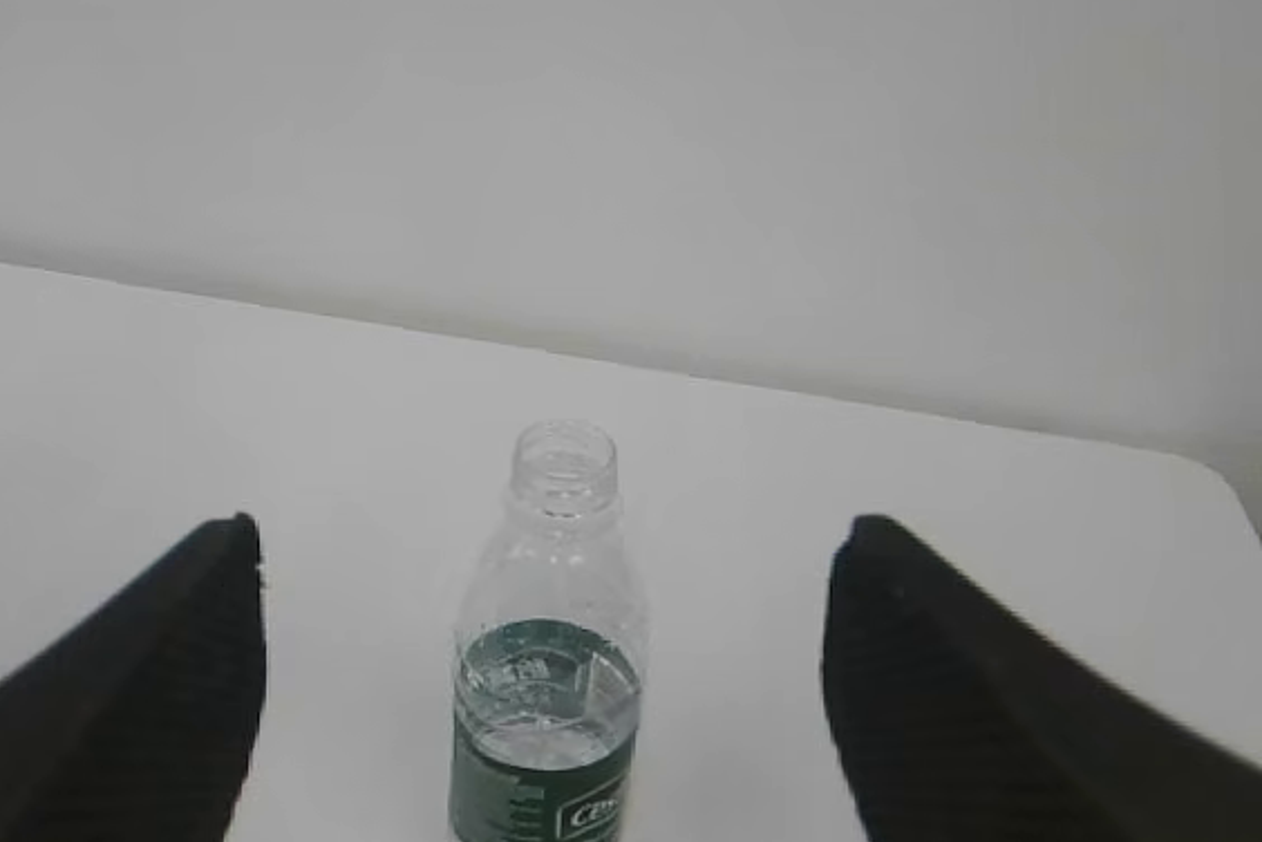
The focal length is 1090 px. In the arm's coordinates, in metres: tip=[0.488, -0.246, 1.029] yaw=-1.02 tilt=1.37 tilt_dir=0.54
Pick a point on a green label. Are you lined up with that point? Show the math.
Green label: pixel (538, 825)
Going straight down, the gripper lands: below the picture
Error right in the picture: about 0.017 m
Error up in the picture: about 0.102 m
Picture right, in the arm's axes = (cos(yaw), sin(yaw)) = (cos(-1.02), sin(-1.02)) = (0.523, -0.852)
Picture up, in the arm's axes = (-sin(yaw), cos(yaw)) = (0.852, 0.523)
Move = error right * picture right + error up * picture up = 0.017 * (0.523, -0.852) + 0.102 * (0.852, 0.523) = (0.096, 0.039) m
New position = tip + move = (0.488, -0.246) + (0.096, 0.039) = (0.584, -0.207) m
Distance to move = sqrt(0.096^2 + 0.039^2) = 0.104 m
Lined up (within 0.02 m)? 0.104 >= 0.02, so no
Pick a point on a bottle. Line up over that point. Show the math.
Bottle: pixel (553, 619)
Going straight down, the gripper lands: below the picture
Error right in the picture: about 0.017 m
Error up in the picture: about 0.126 m
Picture right, in the arm's axes = (cos(yaw), sin(yaw)) = (cos(-1.02), sin(-1.02)) = (0.523, -0.852)
Picture up, in the arm's axes = (-sin(yaw), cos(yaw)) = (0.852, 0.523)
Move = error right * picture right + error up * picture up = 0.017 * (0.523, -0.852) + 0.126 * (0.852, 0.523) = (0.116, 0.051) m
New position = tip + move = (0.488, -0.246) + (0.116, 0.051) = (0.604, -0.195) m
Distance to move = sqrt(0.116^2 + 0.051^2) = 0.127 m
Lined up already (within 0.02 m)? 0.127 >= 0.02, so no
